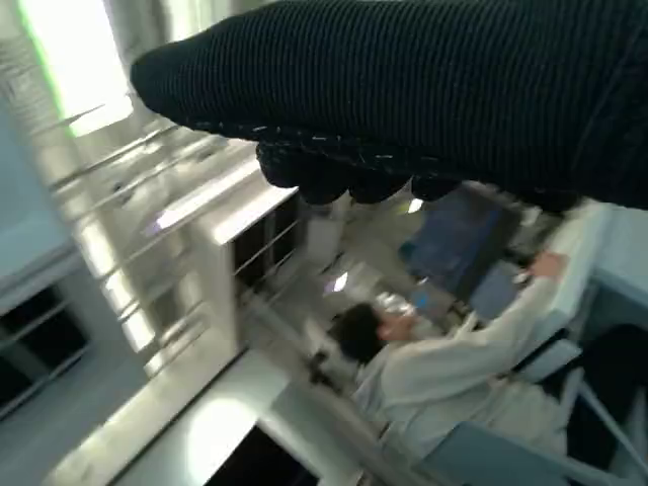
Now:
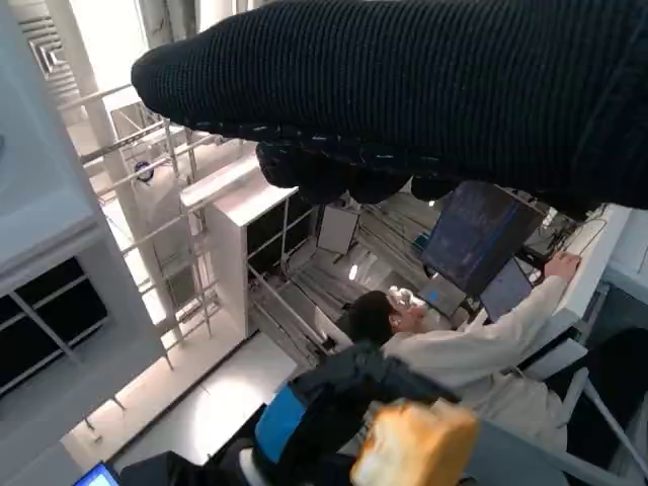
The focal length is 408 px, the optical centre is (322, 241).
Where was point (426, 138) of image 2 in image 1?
on the gripper
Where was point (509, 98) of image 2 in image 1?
on the gripper
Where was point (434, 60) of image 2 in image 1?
on the gripper
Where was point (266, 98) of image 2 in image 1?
on the gripper
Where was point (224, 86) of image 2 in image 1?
on the gripper
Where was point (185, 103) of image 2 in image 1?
on the gripper
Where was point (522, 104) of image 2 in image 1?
on the gripper
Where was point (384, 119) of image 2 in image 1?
on the gripper
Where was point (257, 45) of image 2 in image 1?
on the gripper
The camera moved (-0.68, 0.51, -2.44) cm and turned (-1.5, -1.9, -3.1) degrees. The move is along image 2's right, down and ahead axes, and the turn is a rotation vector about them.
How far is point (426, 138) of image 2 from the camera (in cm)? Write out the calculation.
Match in image 1: it moves with the camera, so can't triangulate
Depth ≈ 6.1 cm
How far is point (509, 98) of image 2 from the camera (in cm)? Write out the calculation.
Match in image 1: it moves with the camera, so can't triangulate
Depth ≈ 5.3 cm
